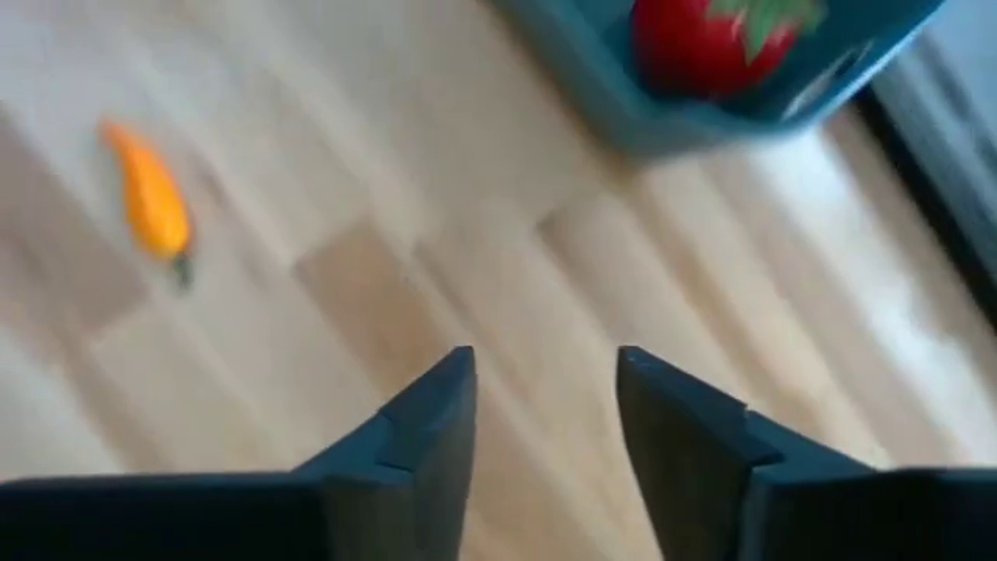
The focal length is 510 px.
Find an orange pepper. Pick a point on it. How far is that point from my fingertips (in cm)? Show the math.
Where the fingertips would meet: at (556, 366), depth ≈ 10.9 cm
Orange pepper: at (153, 197), depth ≈ 18.2 cm
Forward = object depth - fingertip depth = 18.2 - 10.9 = 7.3 cm
Right of the fingertips ≈ -13.9 cm
Down from the fingertips ≈ -4.9 cm
Straight-line distance = sqrt(forward^2 + right^2 + down^2) = sqrt(7.3^2 + (-13.9)^2 + (-4.9)^2) = 16.4 cm
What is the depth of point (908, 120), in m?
0.27
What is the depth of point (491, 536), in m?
0.21
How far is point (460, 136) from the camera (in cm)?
22.0
